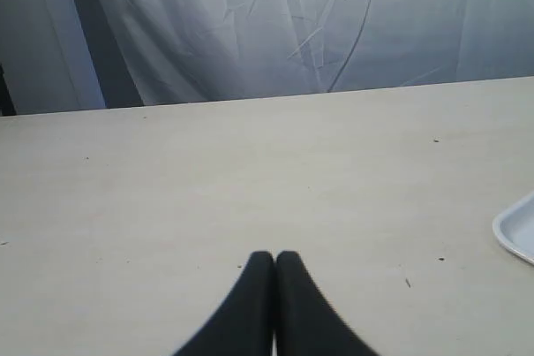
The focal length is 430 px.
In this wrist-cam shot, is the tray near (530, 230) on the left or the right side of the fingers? Right
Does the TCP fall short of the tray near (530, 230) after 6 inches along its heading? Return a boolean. True
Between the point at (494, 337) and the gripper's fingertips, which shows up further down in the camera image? The point at (494, 337)
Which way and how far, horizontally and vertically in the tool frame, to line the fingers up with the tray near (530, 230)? 9.0 inches to the right and 4.7 inches down
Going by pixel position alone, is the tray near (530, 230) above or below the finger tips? Above
